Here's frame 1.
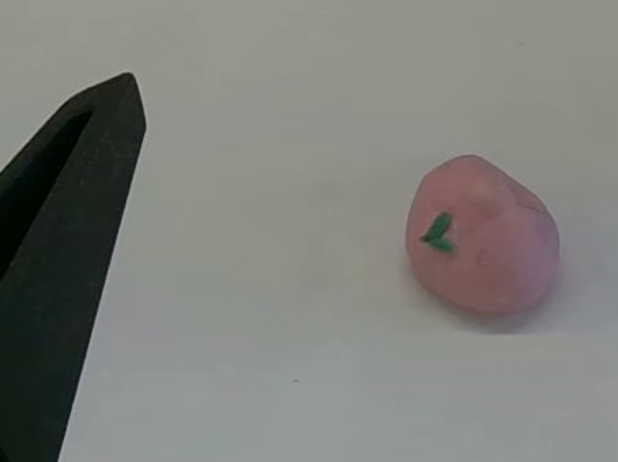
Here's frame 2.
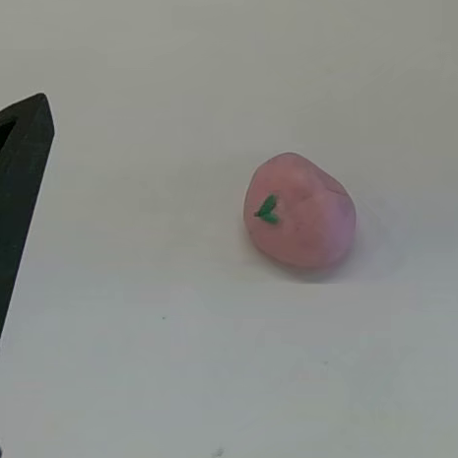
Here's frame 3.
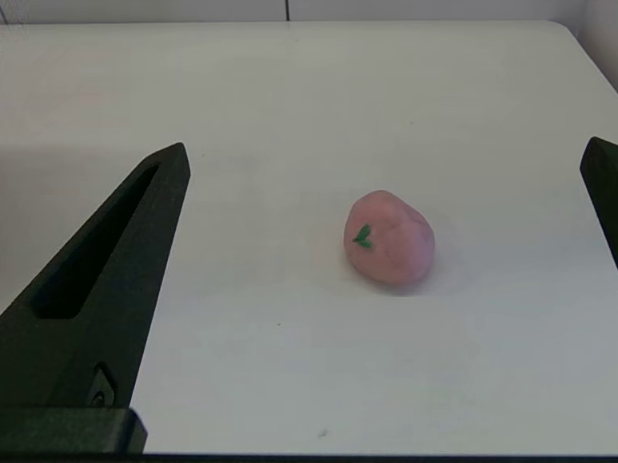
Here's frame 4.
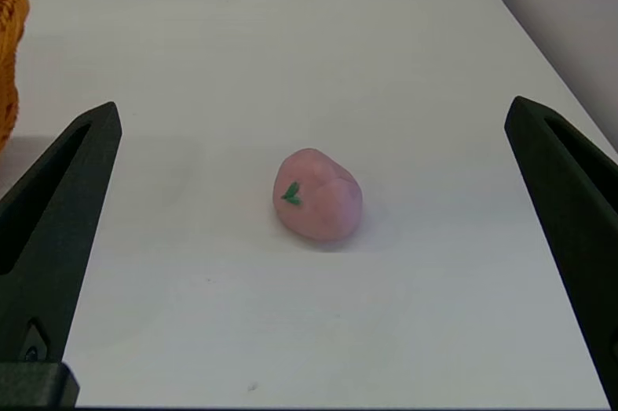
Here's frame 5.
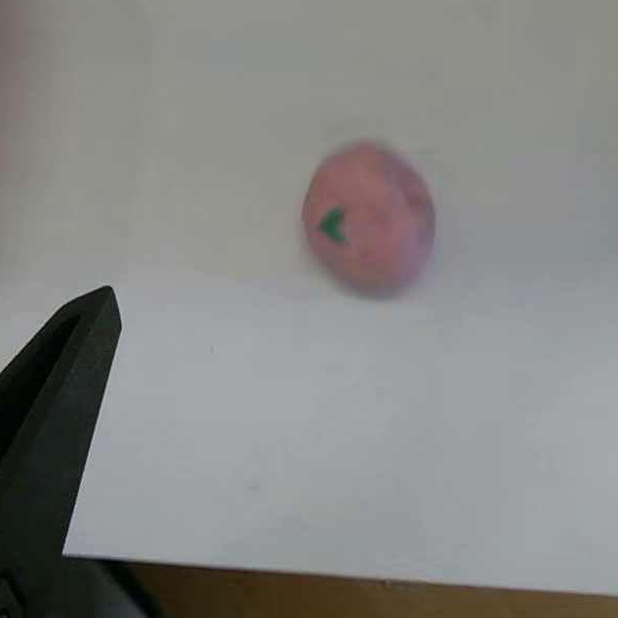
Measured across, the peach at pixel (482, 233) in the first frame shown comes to 6.4 centimetres.
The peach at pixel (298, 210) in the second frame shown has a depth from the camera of 33.2 centimetres.
